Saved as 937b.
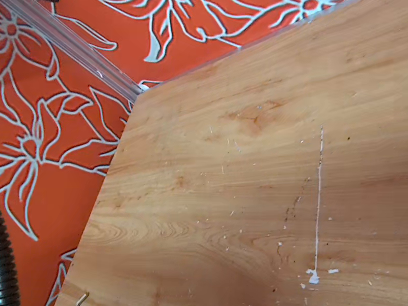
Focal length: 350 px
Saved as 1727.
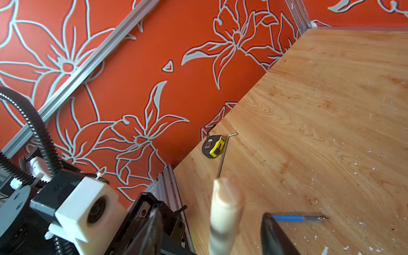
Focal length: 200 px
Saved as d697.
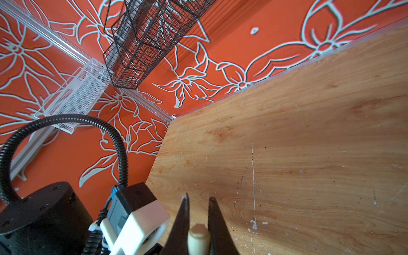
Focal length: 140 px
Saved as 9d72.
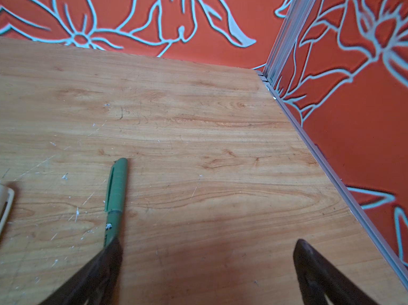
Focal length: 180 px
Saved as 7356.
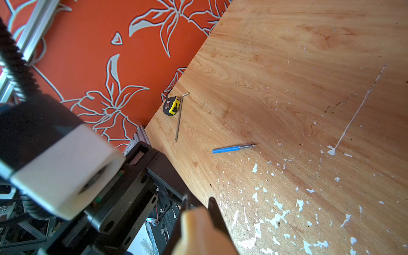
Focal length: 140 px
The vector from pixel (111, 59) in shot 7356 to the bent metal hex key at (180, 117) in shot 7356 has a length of 31.7 cm.
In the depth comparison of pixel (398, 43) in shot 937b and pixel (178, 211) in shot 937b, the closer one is pixel (398, 43) in shot 937b.
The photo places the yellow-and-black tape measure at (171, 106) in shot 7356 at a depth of 55.5 cm.
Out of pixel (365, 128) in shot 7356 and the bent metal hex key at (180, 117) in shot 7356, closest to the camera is pixel (365, 128) in shot 7356.
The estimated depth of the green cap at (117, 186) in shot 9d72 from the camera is 17.8 cm.
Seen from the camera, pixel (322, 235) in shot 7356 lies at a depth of 23.1 cm.
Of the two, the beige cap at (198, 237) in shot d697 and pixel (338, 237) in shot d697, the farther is pixel (338, 237) in shot d697.
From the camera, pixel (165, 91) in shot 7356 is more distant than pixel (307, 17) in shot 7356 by 32.1 cm.
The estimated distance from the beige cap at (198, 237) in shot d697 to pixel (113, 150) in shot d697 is 72.7 cm.
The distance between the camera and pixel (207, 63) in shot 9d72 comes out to 45.5 cm.
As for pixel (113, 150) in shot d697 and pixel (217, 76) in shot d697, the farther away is pixel (113, 150) in shot d697.
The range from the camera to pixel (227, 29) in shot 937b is 66.1 cm.
